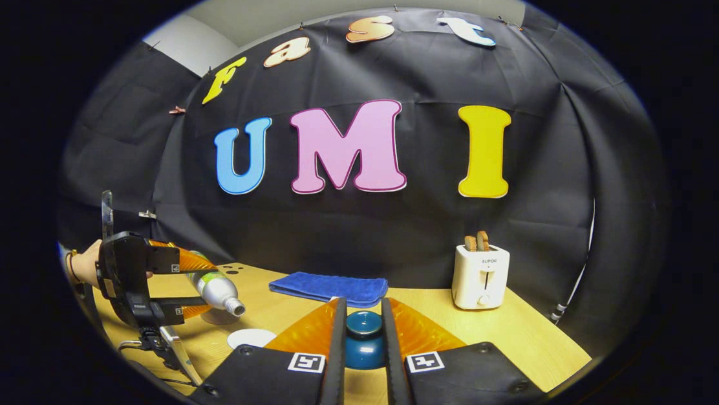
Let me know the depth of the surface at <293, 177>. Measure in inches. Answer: Roughly 29.7 in
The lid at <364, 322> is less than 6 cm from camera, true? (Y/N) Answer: N
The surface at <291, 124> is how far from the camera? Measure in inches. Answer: Roughly 29.9 in
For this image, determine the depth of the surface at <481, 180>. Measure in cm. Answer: Roughly 52.2 cm
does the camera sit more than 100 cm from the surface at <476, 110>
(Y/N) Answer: N
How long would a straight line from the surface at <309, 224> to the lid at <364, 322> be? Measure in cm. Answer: Roughly 66.8 cm
